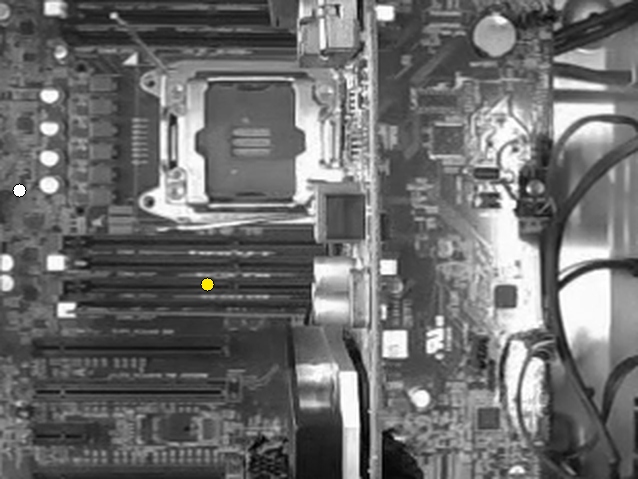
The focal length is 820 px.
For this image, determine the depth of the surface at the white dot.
The range from the camera to the surface at the white dot is 37.4 cm.
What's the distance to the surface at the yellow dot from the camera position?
The camera depth at the surface at the yellow dot is 37.8 cm.
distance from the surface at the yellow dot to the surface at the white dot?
Measured point to point, the surface at the yellow dot and the surface at the white dot are 9.8 cm apart.
